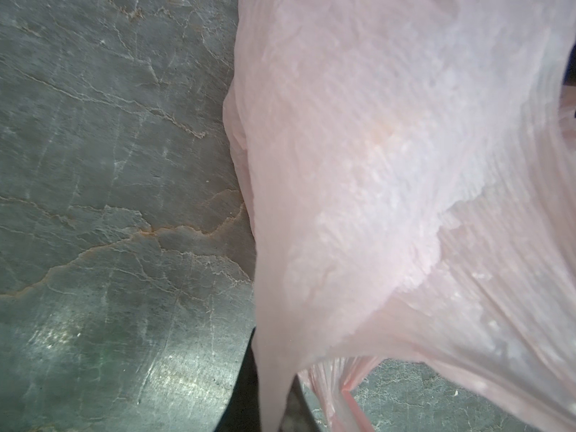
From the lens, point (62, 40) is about 5in away.
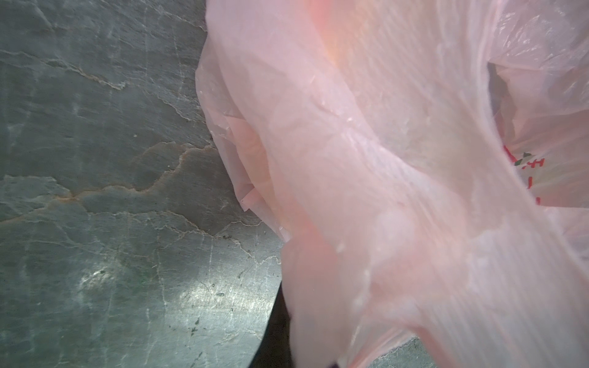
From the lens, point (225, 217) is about 6in away.
